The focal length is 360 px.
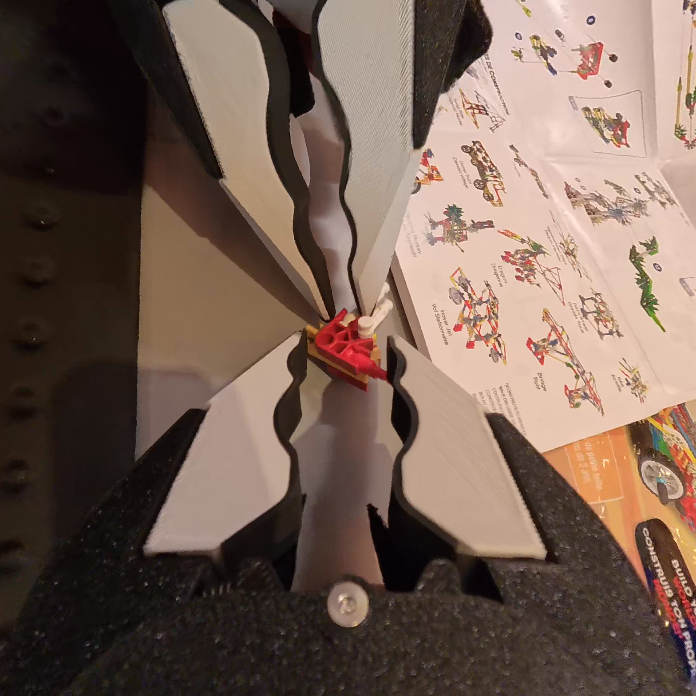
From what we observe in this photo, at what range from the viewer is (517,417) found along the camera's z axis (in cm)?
16.7

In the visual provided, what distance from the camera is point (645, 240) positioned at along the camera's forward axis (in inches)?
9.93

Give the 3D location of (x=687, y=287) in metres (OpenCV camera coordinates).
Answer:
(0.227, -0.039, 0.240)

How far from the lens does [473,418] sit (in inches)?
3.57

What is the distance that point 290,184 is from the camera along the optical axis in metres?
0.124

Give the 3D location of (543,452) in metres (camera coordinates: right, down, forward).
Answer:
(0.095, 0.051, 0.167)

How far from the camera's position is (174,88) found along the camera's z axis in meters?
0.111

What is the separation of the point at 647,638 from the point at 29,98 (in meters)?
0.231

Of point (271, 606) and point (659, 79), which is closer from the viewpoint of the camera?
point (271, 606)

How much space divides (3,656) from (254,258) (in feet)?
0.504

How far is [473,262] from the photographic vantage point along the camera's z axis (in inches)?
7.61

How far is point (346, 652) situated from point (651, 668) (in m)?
0.042

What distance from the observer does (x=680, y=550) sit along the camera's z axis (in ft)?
0.577

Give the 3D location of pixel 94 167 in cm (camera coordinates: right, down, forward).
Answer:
(-9.7, -6.8, 14.4)

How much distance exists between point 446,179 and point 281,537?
205 mm

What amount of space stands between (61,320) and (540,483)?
0.487ft

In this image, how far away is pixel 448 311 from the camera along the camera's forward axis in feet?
0.588

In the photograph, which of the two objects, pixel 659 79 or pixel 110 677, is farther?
pixel 659 79

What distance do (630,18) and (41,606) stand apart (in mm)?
485

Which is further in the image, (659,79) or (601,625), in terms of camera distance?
(659,79)

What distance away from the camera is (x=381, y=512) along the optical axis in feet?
0.483
